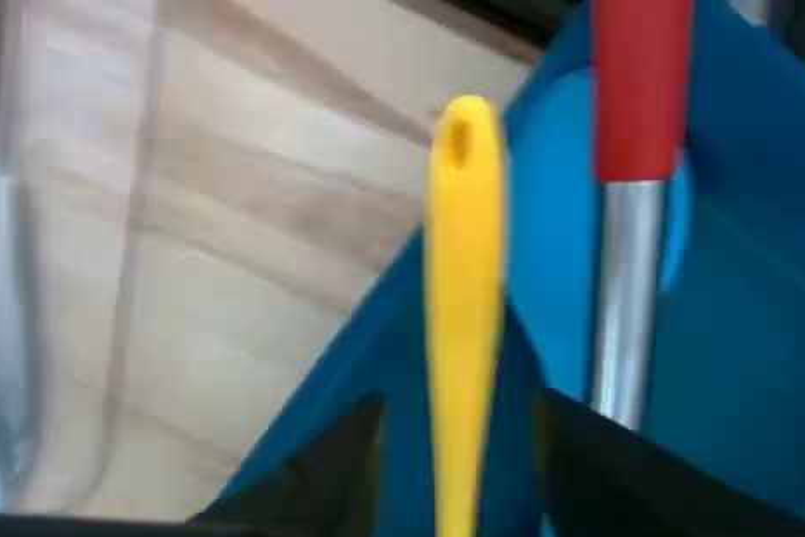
Prompt: Project the fingertip-to-handle at (643, 26) vector onto the approach axis: how long is it? A rough figure will do.
Response: Approx. 4 centimeters

Prompt: Give the two-axis move, ignoring depth, that centers the gripper on the handle at (643, 26). A rough figure will do.
Response: 4 centimeters right; 7 centimeters up

